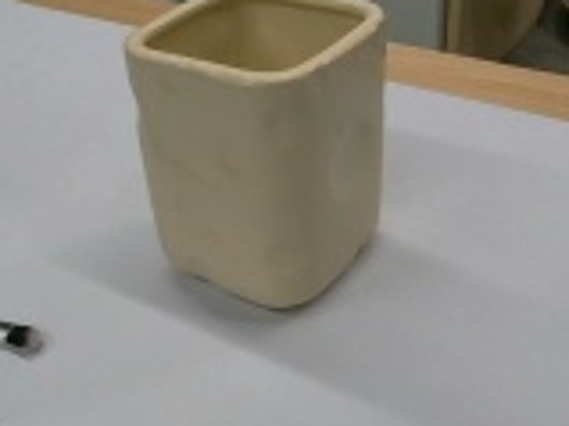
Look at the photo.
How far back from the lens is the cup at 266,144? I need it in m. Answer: Roughly 0.268 meters from the viewpoint.
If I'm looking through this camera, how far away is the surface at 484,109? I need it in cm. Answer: Looks like 45.6 centimeters.
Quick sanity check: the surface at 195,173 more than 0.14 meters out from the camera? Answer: Yes.
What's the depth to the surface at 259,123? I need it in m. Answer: The camera is 0.264 meters from the surface at 259,123.
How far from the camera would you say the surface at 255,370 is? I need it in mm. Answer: 296 millimeters, roughly.
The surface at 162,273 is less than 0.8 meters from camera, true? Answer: Yes.
